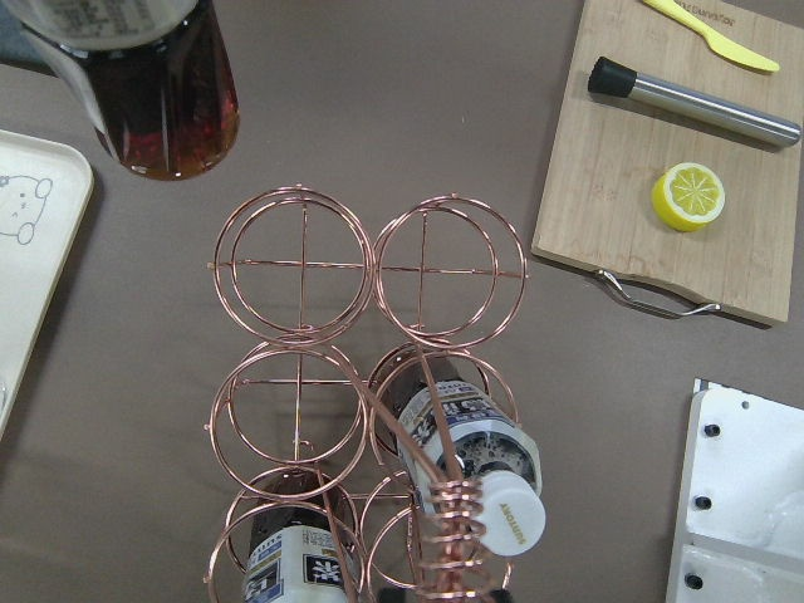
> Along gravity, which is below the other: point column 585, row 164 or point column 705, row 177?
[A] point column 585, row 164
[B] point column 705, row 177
A
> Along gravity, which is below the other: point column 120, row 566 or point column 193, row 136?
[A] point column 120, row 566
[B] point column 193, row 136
A
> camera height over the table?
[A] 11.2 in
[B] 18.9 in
B
